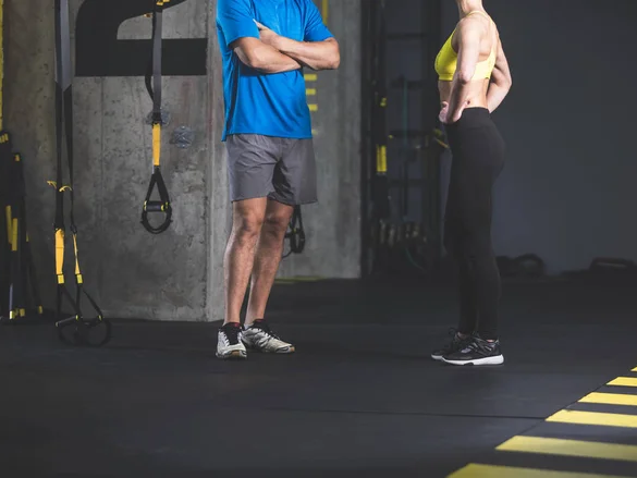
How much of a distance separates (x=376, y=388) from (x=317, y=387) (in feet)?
0.68

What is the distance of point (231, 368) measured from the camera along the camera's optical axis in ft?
16.0

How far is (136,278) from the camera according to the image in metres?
6.73

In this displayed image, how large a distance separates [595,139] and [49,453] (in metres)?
9.46

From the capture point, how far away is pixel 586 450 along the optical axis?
3270mm

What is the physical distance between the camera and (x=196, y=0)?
6683 mm

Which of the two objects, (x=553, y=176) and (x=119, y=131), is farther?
(x=553, y=176)

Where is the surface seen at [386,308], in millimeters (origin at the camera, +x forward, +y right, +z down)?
(7570, 412, 425)

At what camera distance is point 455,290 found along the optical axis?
9125mm

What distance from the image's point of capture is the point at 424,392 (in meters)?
4.26

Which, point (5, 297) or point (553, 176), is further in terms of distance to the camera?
point (553, 176)

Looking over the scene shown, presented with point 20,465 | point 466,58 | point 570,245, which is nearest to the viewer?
point 20,465

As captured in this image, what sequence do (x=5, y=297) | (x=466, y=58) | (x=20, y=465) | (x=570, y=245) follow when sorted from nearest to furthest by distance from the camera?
1. (x=20, y=465)
2. (x=466, y=58)
3. (x=5, y=297)
4. (x=570, y=245)

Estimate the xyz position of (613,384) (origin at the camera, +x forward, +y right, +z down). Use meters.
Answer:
(4.42, 1.05, 0.52)

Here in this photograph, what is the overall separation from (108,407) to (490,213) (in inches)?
74.7

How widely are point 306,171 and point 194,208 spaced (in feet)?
4.58

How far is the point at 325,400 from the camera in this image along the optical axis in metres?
4.09

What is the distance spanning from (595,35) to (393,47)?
196 cm

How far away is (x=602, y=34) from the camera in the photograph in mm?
12001

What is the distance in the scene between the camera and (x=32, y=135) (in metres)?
6.85

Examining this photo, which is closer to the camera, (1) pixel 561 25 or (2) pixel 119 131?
(2) pixel 119 131

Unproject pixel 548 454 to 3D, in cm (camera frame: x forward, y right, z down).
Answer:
(320, 59, 56)

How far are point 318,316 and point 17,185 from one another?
181 centimetres
